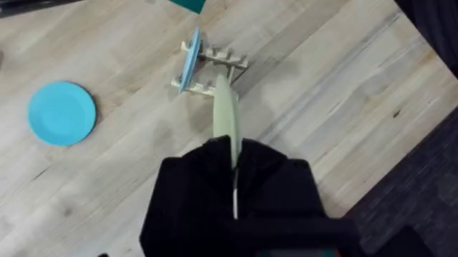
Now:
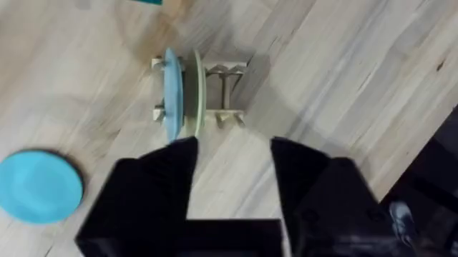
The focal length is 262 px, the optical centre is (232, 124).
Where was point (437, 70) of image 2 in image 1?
[394, 116]
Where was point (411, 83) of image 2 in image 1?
[371, 121]
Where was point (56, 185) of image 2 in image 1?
[76, 115]
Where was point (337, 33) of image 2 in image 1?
[317, 66]
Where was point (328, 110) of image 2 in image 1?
[301, 122]
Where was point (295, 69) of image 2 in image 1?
[281, 83]
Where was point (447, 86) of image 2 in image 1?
[402, 132]
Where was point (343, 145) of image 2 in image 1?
[310, 156]
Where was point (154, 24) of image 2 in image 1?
[190, 24]
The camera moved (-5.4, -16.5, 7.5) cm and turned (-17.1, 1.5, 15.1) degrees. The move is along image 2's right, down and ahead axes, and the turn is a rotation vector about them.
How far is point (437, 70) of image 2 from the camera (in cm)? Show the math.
Match in image 1: (394, 116)
Lens distortion: small
With the camera's turn undone = (394, 116) rotated by (17.1, -1.5, -15.1) degrees = (379, -9)
Parallax in y = -9 - 70 = -79 px
Pixels from centre = -9 - 124 = -133 px
Depth = (focal length * move down - pixels from centre * move ahead) / parallax = (262 * (-16.5) - (-133) * 7.5) / (-79) = (-4323 - (-997.5)) / (-79) = -3325.5 / (-79) = 42.1 cm
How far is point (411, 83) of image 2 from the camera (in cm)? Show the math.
Match in image 1: (371, 121)
Lens distortion: small
With the camera's turn undone = (371, 121) rotated by (17.1, -1.5, -15.1) degrees = (355, 3)
Parallax in y = 3 - 83 = -80 px
Pixels from centre = 3 - 124 = -121 px
Depth = (focal length * move down - pixels from centre * move ahead) / parallax = (262 * (-16.5) - (-121) * 7.5) / (-80) = (-4323 - (-907.5)) / (-80) = -3415.5 / (-80) = 42.7 cm
